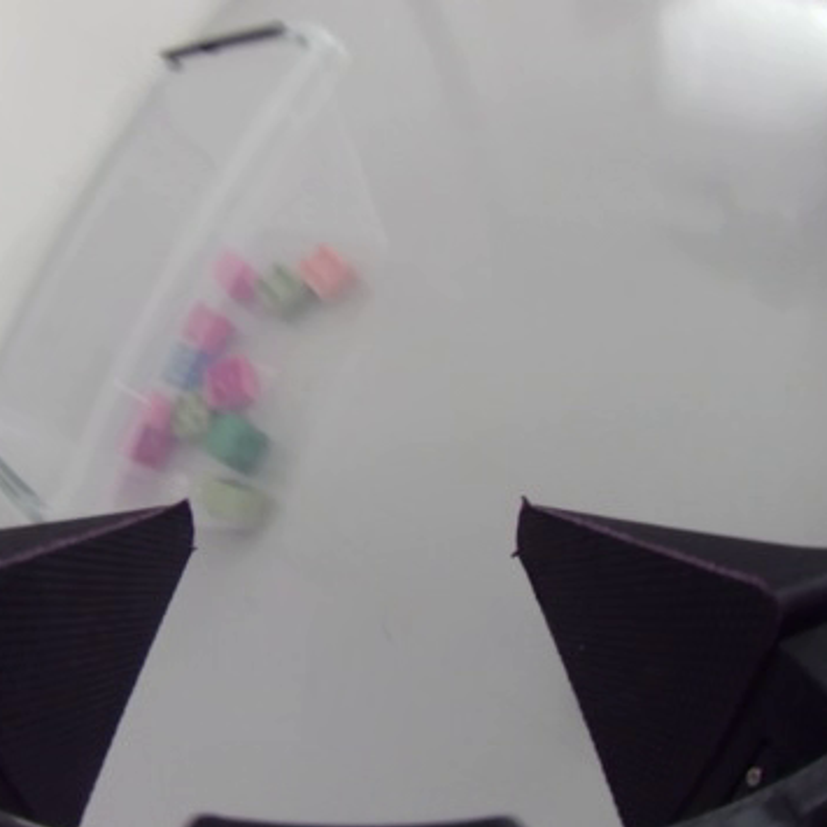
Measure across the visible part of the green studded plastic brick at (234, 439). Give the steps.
Real size: about 3.9 cm
Edge pixels: (211, 428), (263, 455)
Apparent size = sqrt((263 - 211)^2 + (455 - 428)^2) = 59 px
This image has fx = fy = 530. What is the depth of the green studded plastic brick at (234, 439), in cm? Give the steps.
Depth = focal length * real size / apparent size = 530 * 3.9 / 59 = 35.0 cm
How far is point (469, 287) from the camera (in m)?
0.348
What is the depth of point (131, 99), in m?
0.646
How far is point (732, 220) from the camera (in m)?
0.289
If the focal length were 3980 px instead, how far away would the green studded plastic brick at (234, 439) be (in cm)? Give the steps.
Depth = focal length * real size / apparent size = 3980 * 3.9 / 59 = 263.1 cm
